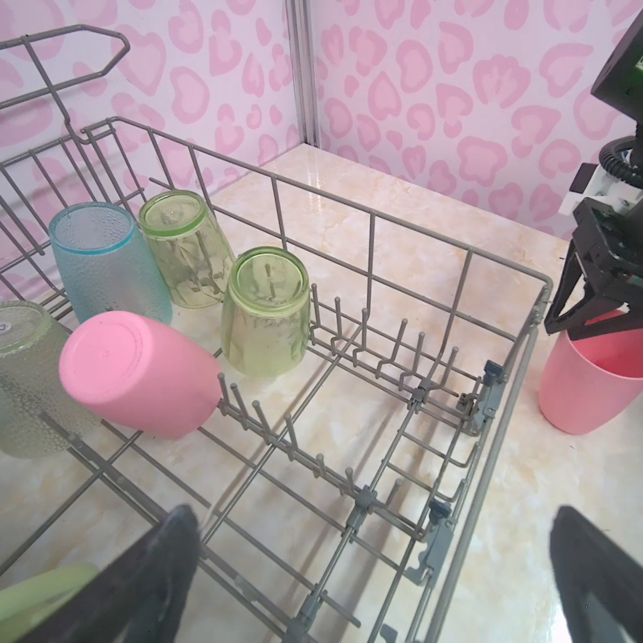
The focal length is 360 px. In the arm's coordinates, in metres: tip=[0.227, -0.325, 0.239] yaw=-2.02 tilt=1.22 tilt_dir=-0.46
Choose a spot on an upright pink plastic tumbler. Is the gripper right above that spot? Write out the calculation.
Upright pink plastic tumbler: at (593, 390)
Going straight down, the gripper lands at: (358, 628)
Gap right in the picture: about 0.193 m
Gap up in the picture: about 0.135 m
Picture right, in the arm's axes = (cos(yaw), sin(yaw)) = (cos(-2.02), sin(-2.02)) = (-0.434, -0.901)
Picture up, in the arm's axes = (-sin(yaw), cos(yaw)) = (0.901, -0.434)
Move = gap right * picture right + gap up * picture up = 0.193 * (-0.434, -0.901) + 0.135 * (0.901, -0.434) = (0.038, -0.232) m
Goal = tip + move = (0.227, -0.325) + (0.038, -0.232) = (0.265, -0.557) m
Length of the move = sqrt(0.038^2 + (-0.232)^2) = 0.235 m
Lined up (within 0.02 m)? 0.235 >= 0.02, so no
